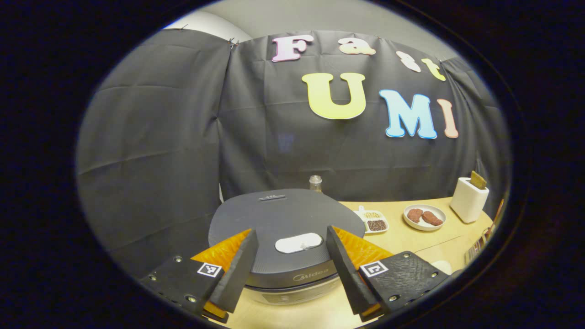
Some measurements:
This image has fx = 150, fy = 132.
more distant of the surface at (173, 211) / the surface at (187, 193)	The surface at (187, 193)
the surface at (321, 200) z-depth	25.0 cm
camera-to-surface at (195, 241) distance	60.6 cm
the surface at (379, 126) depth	63.4 cm
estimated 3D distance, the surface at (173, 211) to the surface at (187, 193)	14.6 cm
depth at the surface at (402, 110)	58.0 cm
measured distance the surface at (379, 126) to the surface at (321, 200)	62.5 cm
